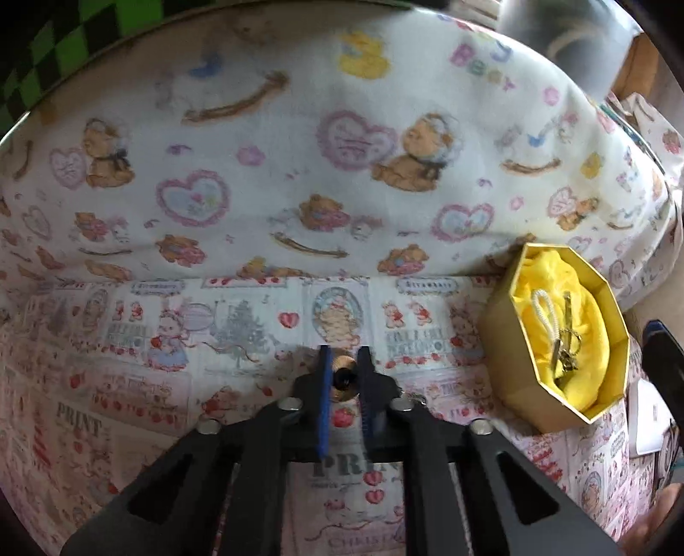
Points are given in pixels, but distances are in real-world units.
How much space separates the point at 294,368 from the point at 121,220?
0.398 feet

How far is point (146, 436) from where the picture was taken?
93mm

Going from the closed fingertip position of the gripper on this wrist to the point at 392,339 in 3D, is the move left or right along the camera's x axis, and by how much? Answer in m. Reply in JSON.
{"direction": "right", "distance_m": 0.029}

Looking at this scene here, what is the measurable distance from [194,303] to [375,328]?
107mm

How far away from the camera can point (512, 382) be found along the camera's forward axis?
0.112m

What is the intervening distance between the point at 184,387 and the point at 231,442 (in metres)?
0.069

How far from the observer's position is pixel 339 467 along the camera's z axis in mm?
103

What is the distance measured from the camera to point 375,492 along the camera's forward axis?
0.315ft

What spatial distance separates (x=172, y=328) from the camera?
0.128m

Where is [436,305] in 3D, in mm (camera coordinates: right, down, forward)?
(59, 12, 153)

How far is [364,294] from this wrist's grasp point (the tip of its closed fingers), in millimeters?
40

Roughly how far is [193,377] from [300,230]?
0.095 metres

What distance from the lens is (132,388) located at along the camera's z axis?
10.4 cm

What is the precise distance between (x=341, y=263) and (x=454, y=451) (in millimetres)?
113

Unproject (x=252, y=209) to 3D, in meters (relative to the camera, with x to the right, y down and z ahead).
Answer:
(-0.040, -0.034, 0.112)

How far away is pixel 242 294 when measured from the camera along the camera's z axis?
14.5cm

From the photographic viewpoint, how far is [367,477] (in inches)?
3.95

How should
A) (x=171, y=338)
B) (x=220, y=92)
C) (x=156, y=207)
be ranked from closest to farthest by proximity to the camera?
(x=220, y=92), (x=156, y=207), (x=171, y=338)

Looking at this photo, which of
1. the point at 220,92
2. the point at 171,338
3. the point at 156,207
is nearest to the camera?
the point at 220,92

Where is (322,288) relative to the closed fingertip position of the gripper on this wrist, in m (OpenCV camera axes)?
(-0.010, -0.033, 0.021)

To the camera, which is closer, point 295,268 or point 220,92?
point 220,92

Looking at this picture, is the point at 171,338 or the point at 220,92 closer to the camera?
the point at 220,92

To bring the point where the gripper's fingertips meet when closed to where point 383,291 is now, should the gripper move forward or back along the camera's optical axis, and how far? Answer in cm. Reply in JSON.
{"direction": "forward", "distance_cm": 2.4}

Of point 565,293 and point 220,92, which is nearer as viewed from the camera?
point 220,92

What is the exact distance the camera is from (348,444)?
0.359 ft

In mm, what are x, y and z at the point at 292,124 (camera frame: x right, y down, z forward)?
(-17, -56, 78)

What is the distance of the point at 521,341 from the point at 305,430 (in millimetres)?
108
